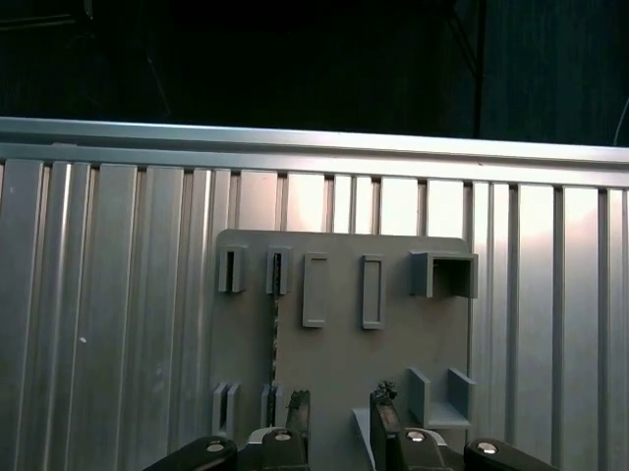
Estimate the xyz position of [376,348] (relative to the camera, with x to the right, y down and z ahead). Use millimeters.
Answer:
(52, 88, 315)

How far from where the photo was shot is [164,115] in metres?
1.129

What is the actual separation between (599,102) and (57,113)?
64.02 inches

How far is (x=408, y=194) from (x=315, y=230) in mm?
84

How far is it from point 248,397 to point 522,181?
29.3cm

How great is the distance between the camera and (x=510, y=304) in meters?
0.326

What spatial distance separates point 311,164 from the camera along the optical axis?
0.329 m

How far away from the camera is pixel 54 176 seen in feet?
1.062

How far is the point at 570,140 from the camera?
1164mm

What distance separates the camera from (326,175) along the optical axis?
1.088ft

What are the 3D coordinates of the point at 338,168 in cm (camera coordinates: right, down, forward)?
(2.2, -6.1, 33.0)

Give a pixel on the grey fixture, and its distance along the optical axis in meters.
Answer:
[393, 353], 0.316 meters

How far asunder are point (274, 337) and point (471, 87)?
44.52 inches

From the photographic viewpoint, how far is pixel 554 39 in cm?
119.8

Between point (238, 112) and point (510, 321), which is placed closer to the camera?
point (510, 321)

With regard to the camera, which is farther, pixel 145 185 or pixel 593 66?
pixel 593 66

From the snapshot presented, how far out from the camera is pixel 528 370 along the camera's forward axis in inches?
12.71

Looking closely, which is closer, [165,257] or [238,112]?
[165,257]
